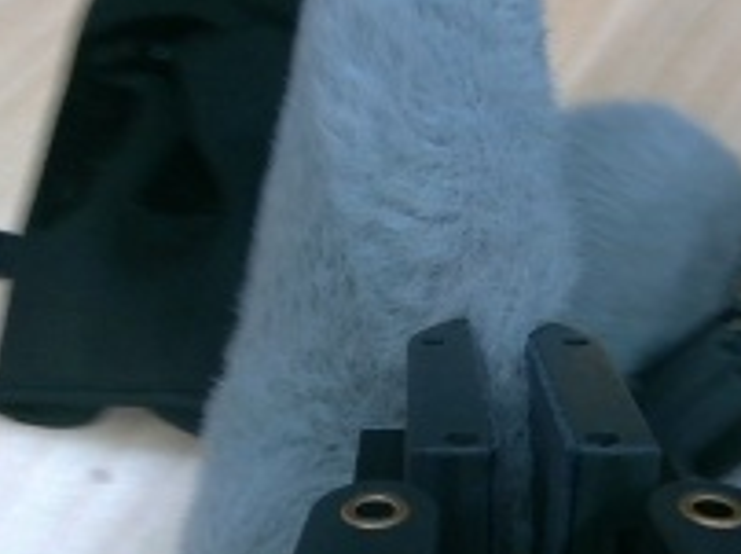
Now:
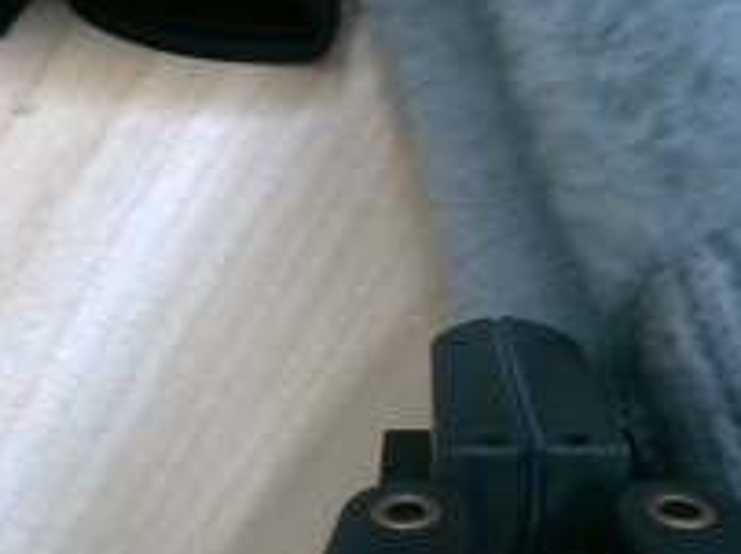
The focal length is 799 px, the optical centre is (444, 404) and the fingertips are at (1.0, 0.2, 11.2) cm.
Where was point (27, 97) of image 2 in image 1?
[109, 464]
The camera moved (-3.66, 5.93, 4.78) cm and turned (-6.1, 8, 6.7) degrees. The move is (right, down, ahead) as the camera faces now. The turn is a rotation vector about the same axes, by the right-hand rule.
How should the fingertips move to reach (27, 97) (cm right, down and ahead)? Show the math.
In image 1: (109, 464)
Lens distortion: small
Corrected for the turn = (109, 464) rotated by (6.1, -8, -6.7) degrees = (-24, 428)
Shift in y = 428 − 97 = 331 px
Pixels from centre = 428 − 404 = 24 px
Depth = (focal length × move down − pixels from centre × move ahead) / shift = (799 × 5.93 − 24 × 4.78) / 331 = (4738.07 − 114.72) / 331 = 4623.35 / 331 = 14.0 cm
Right of the camera = (x − centre x) × depth / focal length = (27 − 444) × 14.0 / 799 = -7.3 cm
Down from the camera = (y − centre y) × depth / focal length = (97 − 404) × 14.0 / 799 = -5.4 cm
From the fingertips = (right, down, depth) − fingertips = (-7.3, -5.4, 14.0) − (1.0, 0.2, 11.2) = (-8.3, -5.6, 2.8) cm
If I closed now, would that point be between the fingertips? no
